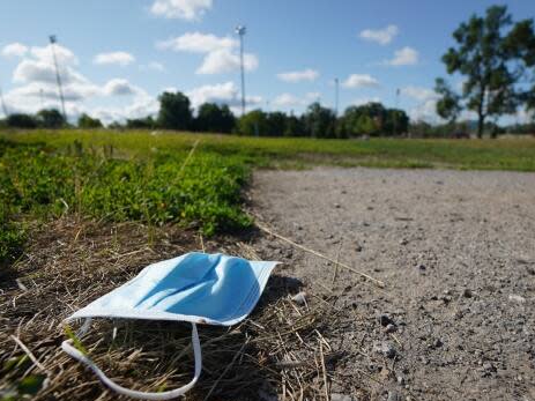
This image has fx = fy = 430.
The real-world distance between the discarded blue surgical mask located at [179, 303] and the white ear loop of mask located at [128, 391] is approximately 7 centimeters.
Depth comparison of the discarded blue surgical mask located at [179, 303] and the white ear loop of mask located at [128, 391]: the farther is the discarded blue surgical mask.
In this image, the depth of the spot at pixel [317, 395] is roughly 28 centimeters.
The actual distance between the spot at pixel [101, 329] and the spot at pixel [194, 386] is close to 8 centimeters.
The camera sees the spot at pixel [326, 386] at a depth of 29 centimeters.
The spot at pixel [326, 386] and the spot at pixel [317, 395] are 1 centimeter apart.
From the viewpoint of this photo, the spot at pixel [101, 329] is 30 centimeters away.
